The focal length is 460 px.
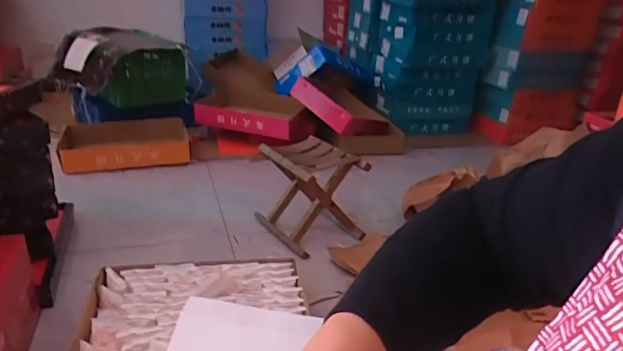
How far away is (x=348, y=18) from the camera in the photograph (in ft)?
8.56

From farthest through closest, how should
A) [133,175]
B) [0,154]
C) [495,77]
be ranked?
[495,77]
[133,175]
[0,154]

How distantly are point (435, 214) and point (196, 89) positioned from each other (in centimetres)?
198.2

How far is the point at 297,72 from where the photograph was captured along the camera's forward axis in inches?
84.81

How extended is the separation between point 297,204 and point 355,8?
1499 mm

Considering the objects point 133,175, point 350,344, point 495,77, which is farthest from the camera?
point 495,77

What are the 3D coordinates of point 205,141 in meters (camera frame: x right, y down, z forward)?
(-0.468, -0.151, 2.055)

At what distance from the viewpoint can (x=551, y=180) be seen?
0.949ft

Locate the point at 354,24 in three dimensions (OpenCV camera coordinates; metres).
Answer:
(0.237, -0.830, 2.548)

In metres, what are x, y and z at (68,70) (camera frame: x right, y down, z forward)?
(-1.049, -0.451, 2.002)

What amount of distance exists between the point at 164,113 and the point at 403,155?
104.8cm

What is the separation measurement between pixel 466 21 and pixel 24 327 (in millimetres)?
2122

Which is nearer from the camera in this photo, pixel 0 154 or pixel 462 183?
pixel 0 154

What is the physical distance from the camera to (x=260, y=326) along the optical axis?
373 mm

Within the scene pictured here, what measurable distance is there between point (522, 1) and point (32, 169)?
2.14 meters

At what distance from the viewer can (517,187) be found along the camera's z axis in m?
0.32

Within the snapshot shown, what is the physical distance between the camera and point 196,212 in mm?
1623

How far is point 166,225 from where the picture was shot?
4.934 feet

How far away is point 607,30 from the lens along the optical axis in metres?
2.32

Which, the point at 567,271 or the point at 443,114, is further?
the point at 443,114

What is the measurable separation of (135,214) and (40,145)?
1.846 feet

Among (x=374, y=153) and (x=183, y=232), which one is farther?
(x=374, y=153)

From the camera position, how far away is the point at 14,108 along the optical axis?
3.501 feet
